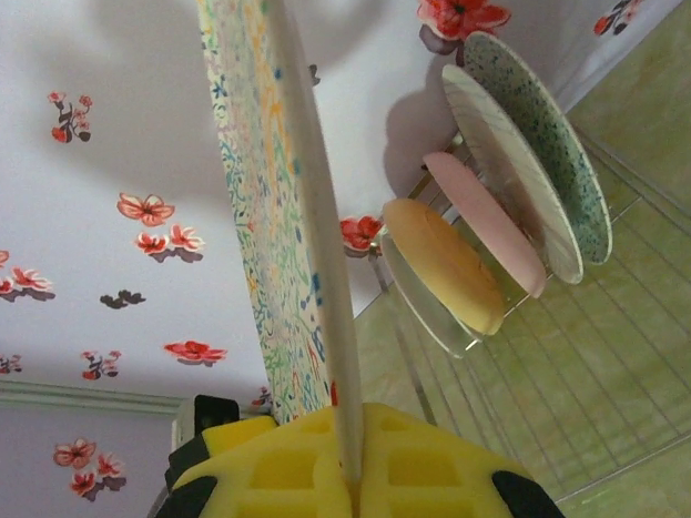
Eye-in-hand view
Along the viewing direction, how far away is pixel x=237, y=290?
Options: 103.1 cm | 72.3 cm
Answer: 72.3 cm
What is the true 3D distance from pixel x=644, y=496 to pixel x=108, y=410?
Options: 134.9 cm | 92.0 cm
Answer: 92.0 cm
Would pixel x=470, y=117 be more than 100 cm from the camera in this shot?
Options: Yes | No
Answer: No
